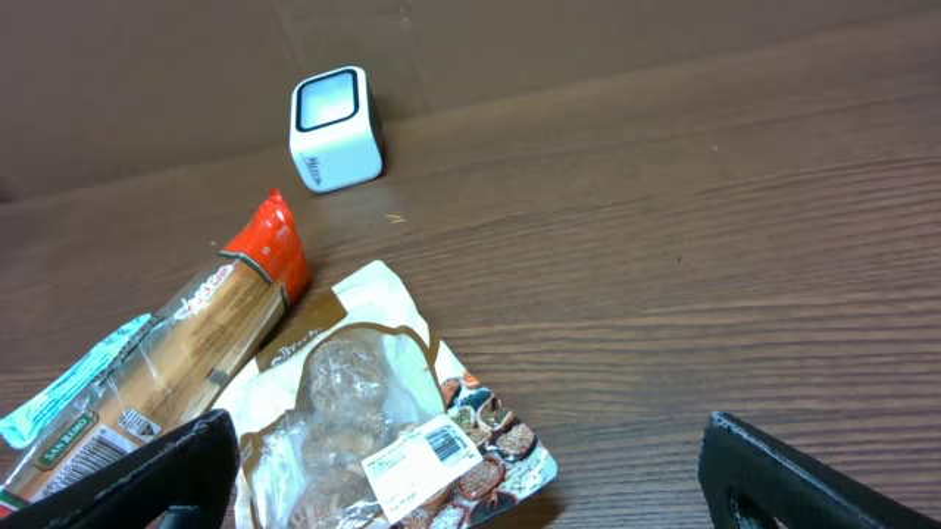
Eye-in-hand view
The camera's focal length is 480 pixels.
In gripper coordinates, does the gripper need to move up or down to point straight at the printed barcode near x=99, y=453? For pointing at the printed barcode near x=99, y=453, the required vertical shift in the gripper's own frame is down.
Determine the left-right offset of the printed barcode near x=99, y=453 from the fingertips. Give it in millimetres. 204 millimetres to the left to line up with the printed barcode near x=99, y=453.
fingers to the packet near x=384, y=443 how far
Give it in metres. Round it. My estimate: 0.16 metres.
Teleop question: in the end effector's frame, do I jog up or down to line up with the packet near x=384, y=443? In gripper coordinates, the vertical direction toward the packet near x=384, y=443 is down.
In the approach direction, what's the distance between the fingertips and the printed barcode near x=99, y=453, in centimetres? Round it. About 12 centimetres, forward only.
